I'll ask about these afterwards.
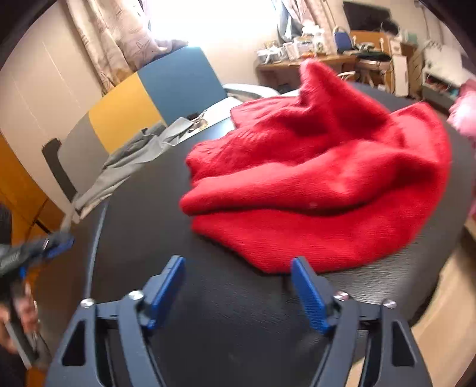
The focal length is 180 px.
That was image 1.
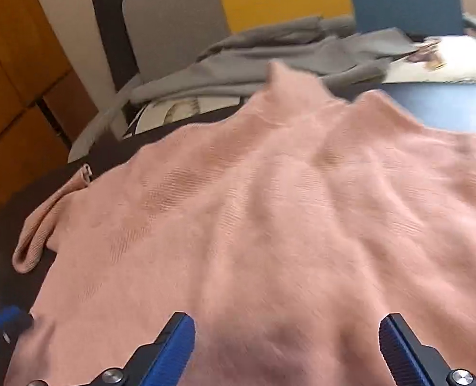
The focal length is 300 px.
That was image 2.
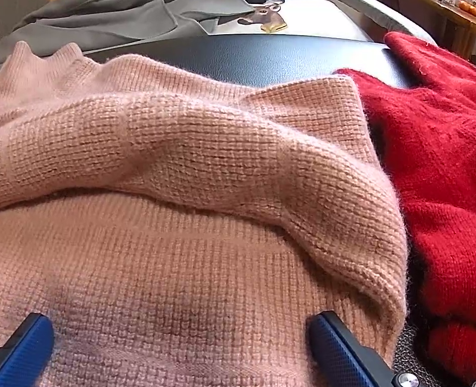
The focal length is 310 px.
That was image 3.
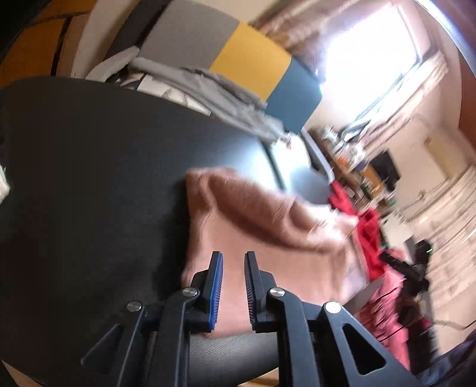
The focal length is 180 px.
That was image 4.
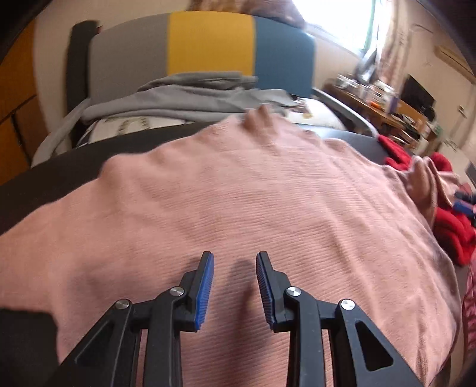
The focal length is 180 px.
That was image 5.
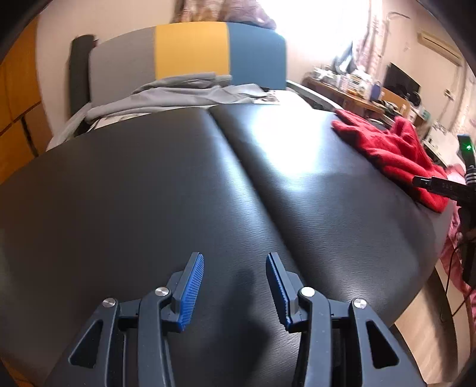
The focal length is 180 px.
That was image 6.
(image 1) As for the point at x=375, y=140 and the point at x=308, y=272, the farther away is the point at x=375, y=140.
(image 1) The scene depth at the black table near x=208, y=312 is 0.159 meters.
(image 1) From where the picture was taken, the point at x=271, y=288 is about 0.154 meters away.
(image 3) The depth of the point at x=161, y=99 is 0.131 meters.
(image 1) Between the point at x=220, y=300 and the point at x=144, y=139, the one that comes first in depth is the point at x=220, y=300.
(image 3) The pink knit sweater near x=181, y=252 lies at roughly 0.123 meters from the camera.
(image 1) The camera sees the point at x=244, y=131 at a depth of 0.280 meters.
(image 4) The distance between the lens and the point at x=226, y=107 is 0.705 meters.
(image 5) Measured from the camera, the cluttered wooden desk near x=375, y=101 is 0.902 meters away.
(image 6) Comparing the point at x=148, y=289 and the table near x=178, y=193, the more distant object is the table near x=178, y=193.
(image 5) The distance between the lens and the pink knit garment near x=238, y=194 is 0.179 meters.
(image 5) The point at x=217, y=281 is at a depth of 0.124 meters.
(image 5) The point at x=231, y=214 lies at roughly 0.162 meters from the camera.
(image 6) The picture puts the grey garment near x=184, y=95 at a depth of 0.644 meters.
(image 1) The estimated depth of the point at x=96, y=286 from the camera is 0.244 meters.
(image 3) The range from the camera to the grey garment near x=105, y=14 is 0.588 meters.
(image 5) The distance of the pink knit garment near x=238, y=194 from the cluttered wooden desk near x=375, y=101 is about 1.513 meters.
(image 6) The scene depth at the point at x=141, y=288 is 0.135 meters.
